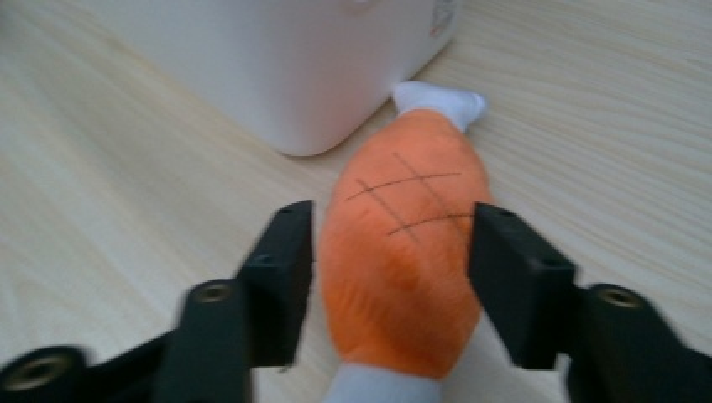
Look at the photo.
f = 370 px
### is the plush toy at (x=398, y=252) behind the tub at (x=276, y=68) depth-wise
no

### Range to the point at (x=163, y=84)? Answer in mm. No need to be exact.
265 millimetres

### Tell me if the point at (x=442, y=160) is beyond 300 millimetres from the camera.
no

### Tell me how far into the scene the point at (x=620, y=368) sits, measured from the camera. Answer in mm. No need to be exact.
51 millimetres

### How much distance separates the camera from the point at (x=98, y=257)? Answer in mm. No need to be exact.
199 millimetres

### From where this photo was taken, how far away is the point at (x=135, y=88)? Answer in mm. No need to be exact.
266 millimetres

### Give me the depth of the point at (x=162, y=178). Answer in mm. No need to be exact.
223 millimetres

